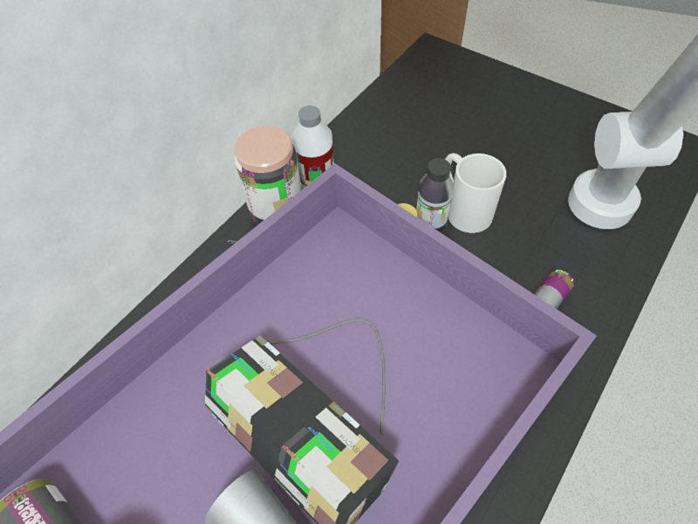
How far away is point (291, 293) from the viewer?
0.72 meters

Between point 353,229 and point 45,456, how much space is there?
0.47 metres

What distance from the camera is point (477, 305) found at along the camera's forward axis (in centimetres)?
70.0

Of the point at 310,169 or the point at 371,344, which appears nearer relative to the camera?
the point at 371,344

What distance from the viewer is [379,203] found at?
0.71 meters

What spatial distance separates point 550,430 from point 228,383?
367 millimetres

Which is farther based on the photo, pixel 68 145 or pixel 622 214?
pixel 622 214

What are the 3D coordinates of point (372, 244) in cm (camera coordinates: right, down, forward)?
(3.4, -2.4, 75.8)

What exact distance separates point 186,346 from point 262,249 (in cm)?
15.7

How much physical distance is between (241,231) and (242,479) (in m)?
0.37

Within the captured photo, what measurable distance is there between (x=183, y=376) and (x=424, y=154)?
49.5 centimetres

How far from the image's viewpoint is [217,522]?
0.51 m

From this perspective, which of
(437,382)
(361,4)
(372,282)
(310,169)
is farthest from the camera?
(361,4)

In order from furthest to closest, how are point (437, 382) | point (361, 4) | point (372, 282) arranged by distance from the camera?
point (361, 4)
point (372, 282)
point (437, 382)

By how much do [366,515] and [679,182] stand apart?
2.191 ft

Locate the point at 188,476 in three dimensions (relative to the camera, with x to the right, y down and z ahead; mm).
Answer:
(-177, 237, 590)

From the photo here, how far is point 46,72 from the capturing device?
57.7 cm

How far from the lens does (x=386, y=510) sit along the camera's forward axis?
0.56 m

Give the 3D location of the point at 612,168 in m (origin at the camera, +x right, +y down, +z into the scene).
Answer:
(0.346, -0.122, 0.703)

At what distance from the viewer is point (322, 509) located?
51.6 cm

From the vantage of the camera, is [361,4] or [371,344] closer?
[371,344]

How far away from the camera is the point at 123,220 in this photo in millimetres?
775

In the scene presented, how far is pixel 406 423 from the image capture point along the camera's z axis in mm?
616
